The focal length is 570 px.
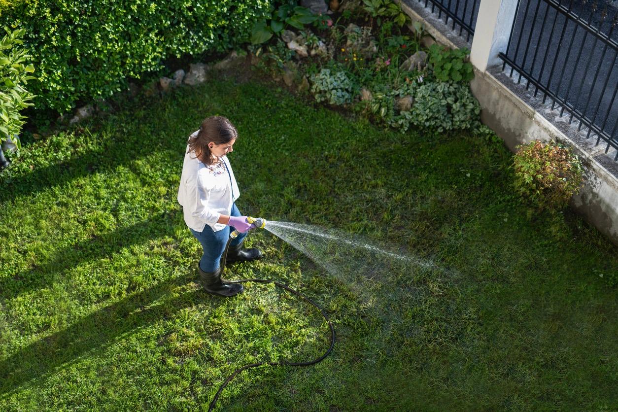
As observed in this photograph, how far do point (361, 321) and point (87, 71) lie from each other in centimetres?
416

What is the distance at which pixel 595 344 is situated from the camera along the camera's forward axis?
4.89 m

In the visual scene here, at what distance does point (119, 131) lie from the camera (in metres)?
6.78

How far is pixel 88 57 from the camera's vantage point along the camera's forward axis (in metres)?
6.36

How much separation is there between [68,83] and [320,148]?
289cm

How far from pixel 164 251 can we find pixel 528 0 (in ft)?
15.1

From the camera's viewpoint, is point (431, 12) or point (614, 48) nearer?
point (614, 48)

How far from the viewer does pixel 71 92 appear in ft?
21.2

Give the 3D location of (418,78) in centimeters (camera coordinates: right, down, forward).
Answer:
(132, -154, 681)

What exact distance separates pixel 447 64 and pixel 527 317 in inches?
125

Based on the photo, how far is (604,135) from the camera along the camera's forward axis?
5.53 meters

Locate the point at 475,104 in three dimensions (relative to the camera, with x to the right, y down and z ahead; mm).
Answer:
(1968, -1204, 6711)

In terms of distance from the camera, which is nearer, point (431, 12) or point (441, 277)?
point (441, 277)

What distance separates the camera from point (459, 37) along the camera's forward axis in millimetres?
7051

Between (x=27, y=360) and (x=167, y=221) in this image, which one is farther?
(x=167, y=221)

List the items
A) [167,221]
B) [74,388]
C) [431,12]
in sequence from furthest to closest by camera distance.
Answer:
[431,12]
[167,221]
[74,388]

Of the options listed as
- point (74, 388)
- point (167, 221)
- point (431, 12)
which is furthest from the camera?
point (431, 12)

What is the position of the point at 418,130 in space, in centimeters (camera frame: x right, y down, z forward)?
(131, -90, 677)

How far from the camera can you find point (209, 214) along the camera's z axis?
443 cm

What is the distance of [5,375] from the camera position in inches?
187

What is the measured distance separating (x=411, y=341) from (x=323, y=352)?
0.78 m

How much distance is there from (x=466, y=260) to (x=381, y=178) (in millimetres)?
1356

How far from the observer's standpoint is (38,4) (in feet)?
18.7
